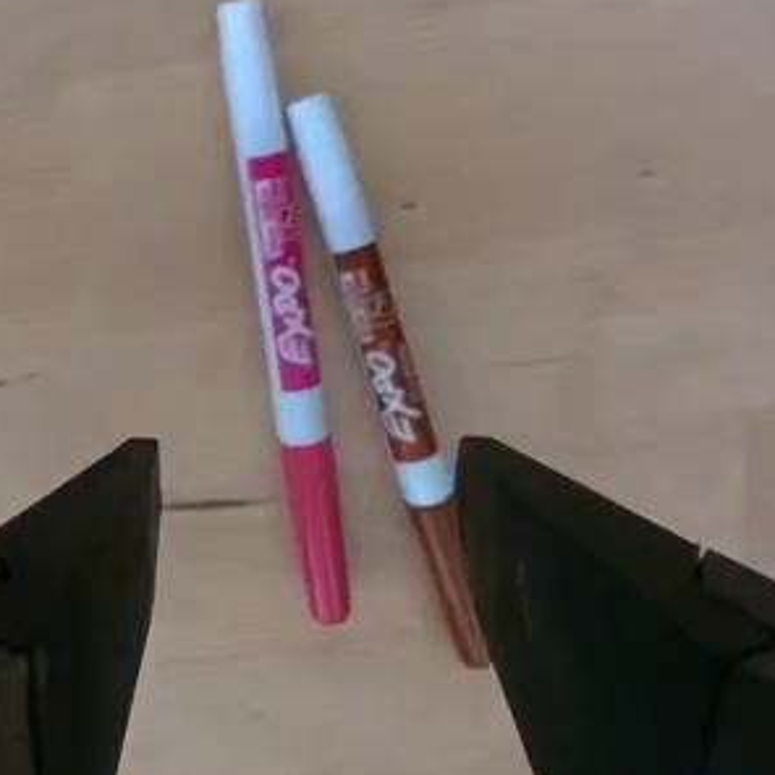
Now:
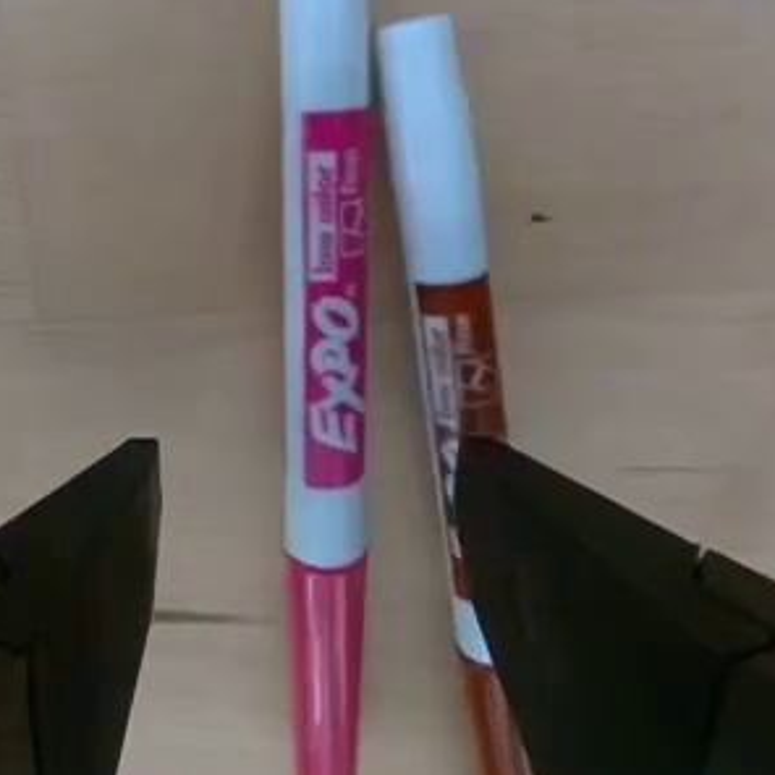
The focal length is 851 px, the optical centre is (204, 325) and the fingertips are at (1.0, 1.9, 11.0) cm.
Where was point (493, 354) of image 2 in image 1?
[387, 291]
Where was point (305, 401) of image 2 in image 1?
[274, 335]
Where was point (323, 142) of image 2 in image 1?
[261, 174]
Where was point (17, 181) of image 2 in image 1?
[80, 223]
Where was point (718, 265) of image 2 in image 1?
[528, 222]
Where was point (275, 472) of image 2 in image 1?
[265, 390]
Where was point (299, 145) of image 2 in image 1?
[248, 178]
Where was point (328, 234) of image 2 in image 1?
[272, 228]
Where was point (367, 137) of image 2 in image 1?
[290, 167]
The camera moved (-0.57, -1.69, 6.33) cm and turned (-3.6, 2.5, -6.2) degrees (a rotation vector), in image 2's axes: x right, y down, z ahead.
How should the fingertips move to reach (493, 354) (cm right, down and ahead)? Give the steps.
Match in image 1: (387, 291)
Lens distortion: small
Without the rotation = (387, 291) rotated by (3.6, -2.5, 6.2) degrees = (355, 256)
Shift in x = 355 - 493 = -138 px
Pixels from centre = 355 - 204 = 151 px
Depth = (focal length · move right - pixels from centre · move ahead) / shift = (851 · (-0.57) - 151 · 6.33) / (-138) = (-485.07 - 955.83) / (-138) = -1440.9 / (-138) = 10.4 cm
Right of the camera = (x - centre x) · depth / focal length = (493 - 204) · 10.4 / 851 = 3.5 cm
Down from the camera = (y - centre y) · depth / focal length = (354 - 325) · 10.4 / 851 = 0.4 cm
From the fingertips = (right, down, depth) - fingertips = (3.5, 0.4, 10.4) - (1.0, 1.9, 11.0) = (2.5, -1.5, -0.6) cm
Between the fingers? maybe
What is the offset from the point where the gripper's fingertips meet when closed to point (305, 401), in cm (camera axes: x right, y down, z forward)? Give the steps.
Match in image 1: (274, 335)
Lens distortion: small
Without the rotation = (274, 335) rotated by (3.6, -2.5, 6.2) degrees = (238, 287)
Shift in y = 287 - 401 = -114 px
Pixels from centre = 287 - 325 = -38 px
Depth = (focal length · move down - pixels from centre · move ahead) / shift = (851 · (-1.69) - (-38) · 6.33) / (-114) = (-1438.19 - (-240.54)) / (-114) = -1197.65 / (-114) = 10.5 cm
Right of the camera = (x - centre x) · depth / focal length = (305 - 204) · 10.5 / 851 = 1.2 cm
Down from the camera = (y - centre y) · depth / focal length = (401 - 325) · 10.5 / 851 = 0.9 cm
From the fingertips = (right, down, depth) - fingertips = (1.2, 0.9, 10.5) - (1.0, 1.9, 11.0) = (0.2, -1.0, -0.5) cm
Between the fingers? maybe
